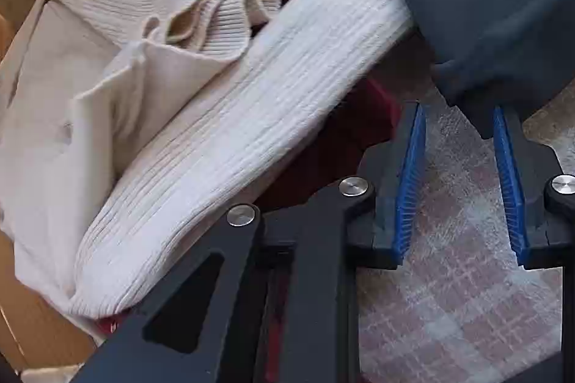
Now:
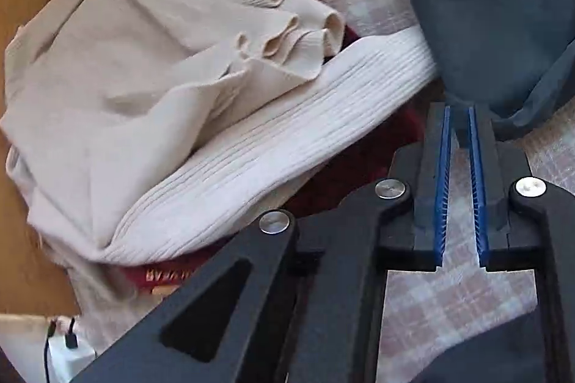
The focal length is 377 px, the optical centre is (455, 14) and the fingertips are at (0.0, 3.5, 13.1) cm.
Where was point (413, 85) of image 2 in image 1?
[376, 43]
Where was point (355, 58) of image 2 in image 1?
[293, 19]
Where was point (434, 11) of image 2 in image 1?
out of view
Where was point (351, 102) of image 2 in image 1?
[288, 82]
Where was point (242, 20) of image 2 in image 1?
[163, 0]
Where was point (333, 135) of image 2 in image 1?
[266, 136]
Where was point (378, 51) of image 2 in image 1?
[322, 2]
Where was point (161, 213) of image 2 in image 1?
[106, 254]
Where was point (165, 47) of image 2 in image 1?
[107, 52]
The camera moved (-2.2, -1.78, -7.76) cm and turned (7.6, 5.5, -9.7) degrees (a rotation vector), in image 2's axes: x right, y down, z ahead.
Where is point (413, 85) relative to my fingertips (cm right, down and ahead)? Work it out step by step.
Match in image 1: (376, 43)
Lens distortion: small
Without the rotation = (376, 43) rotated by (-7.6, -5.5, 9.7) degrees = (327, 78)
Parallax in x = 327 - 413 = -86 px
Pixels from centre = 327 - 455 = -128 px
Depth = (focal length * move right - pixels from centre * move ahead) / parallax = (377 * (-2.2) - (-128) * (-7.76)) / (-86) = (-829.4 - 993.28) / (-86) = -1822.68 / (-86) = 21.2 cm
Right of the camera = (x - centre x) * depth / focal length = (413 - 455) * 21.2 / 377 = -2.4 cm
Down from the camera = (y - centre y) * depth / focal length = (85 - 14) * 21.2 / 377 = 4.0 cm
From the fingertips = (right, down, depth) - fingertips = (-2.4, 4.0, 21.2) - (0.0, 3.5, 13.1) = (-2.4, 0.5, 8.1) cm
Between the fingers? no
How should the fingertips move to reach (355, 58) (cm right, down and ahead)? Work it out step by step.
Match in image 1: (293, 19)
Lens distortion: small
Without the rotation = (293, 19) rotated by (-7.6, -5.5, 9.7) degrees = (244, 38)
Parallax in x = 244 - 355 = -111 px
Pixels from centre = 244 - 455 = -211 px
Depth = (focal length * move right - pixels from centre * move ahead) / parallax = (377 * (-2.2) - (-211) * (-7.76)) / (-111) = (-829.4 - 1637.36) / (-111) = -2466.76 / (-111) = 22.2 cm
Right of the camera: about -6.1 cm
Down from the camera: about 2.7 cm
From the fingertips = (right, down, depth) - fingertips = (-6.1, 2.7, 22.2) - (0.0, 3.5, 13.1) = (-6.1, -0.8, 9.1) cm
Between the fingers? no
